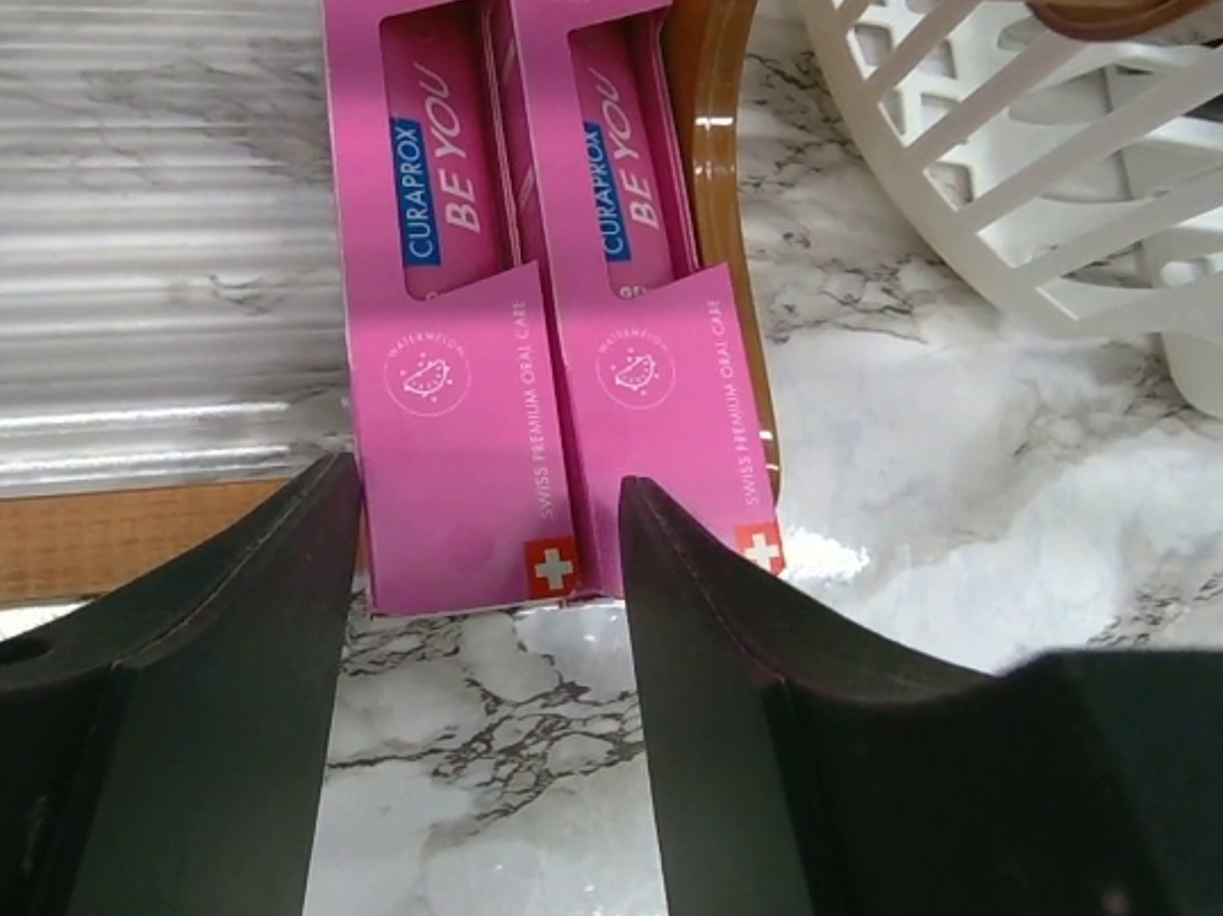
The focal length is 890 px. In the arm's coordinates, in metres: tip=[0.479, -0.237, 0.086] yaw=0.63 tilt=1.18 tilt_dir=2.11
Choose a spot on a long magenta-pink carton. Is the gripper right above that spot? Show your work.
Long magenta-pink carton: at (453, 382)
Where the gripper would land: (478, 505)
Offset right in the image ≈ -0.005 m
Offset up in the image ≈ 0.022 m
Image right, in the arm's axes = (cos(yaw), sin(yaw)) = (cos(0.63), sin(0.63)) = (0.808, 0.589)
Image up, in the arm's axes = (-sin(yaw), cos(yaw)) = (-0.589, 0.808)
Move = offset right · image right + offset up · image up = -0.005 · (0.808, 0.589) + 0.022 · (-0.589, 0.808) = (-0.017, 0.015) m
Target = tip + move = (0.479, -0.237) + (-0.017, 0.015) = (0.462, -0.222) m
Distance to move = √((-0.017)² + 0.015²) = 0.023 m
Lined up (within 0.02 m)? 0.023 ≥ 0.02, so no
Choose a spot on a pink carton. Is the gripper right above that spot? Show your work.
Pink carton: at (660, 405)
Where the gripper would land: (478, 505)
Offset right in the image ≈ 0.034 m
Offset up in the image ≈ 0.020 m
Image right, in the arm's axes = (cos(yaw), sin(yaw)) = (cos(0.63), sin(0.63)) = (0.808, 0.589)
Image up, in the arm's axes = (-sin(yaw), cos(yaw)) = (-0.589, 0.808)
Move = offset right · image right + offset up · image up = 0.034 · (0.808, 0.589) + 0.020 · (-0.589, 0.808) = (0.016, 0.036) m
Target = tip + move = (0.479, -0.237) + (0.016, 0.036) = (0.495, -0.201) m
Distance to move = √(0.016² + 0.036²) = 0.039 m
Lined up (within 0.02 m)? 0.039 ≥ 0.02, so no
